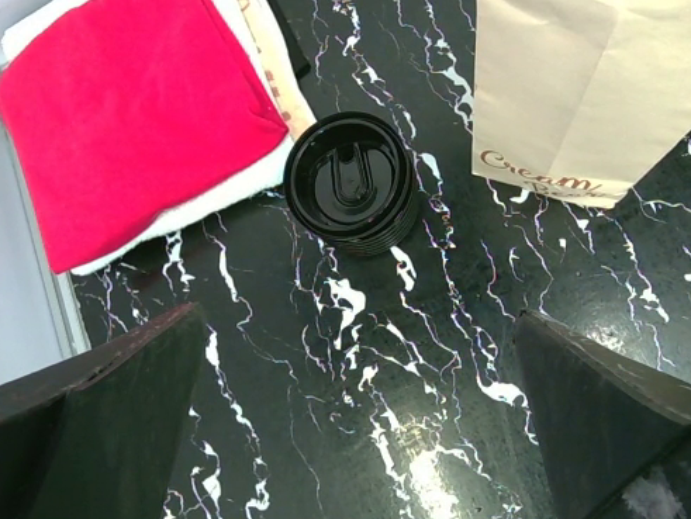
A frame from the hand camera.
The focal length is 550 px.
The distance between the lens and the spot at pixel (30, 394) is 3.4 inches.
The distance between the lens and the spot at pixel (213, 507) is 17.6 inches.
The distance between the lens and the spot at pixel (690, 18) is 7.3 inches.
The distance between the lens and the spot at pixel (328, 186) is 15.2 inches.
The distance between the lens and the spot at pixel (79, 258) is 18.1 inches.
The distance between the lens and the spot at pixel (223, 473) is 17.7 inches.
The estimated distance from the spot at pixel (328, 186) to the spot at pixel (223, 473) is 9.8 inches.
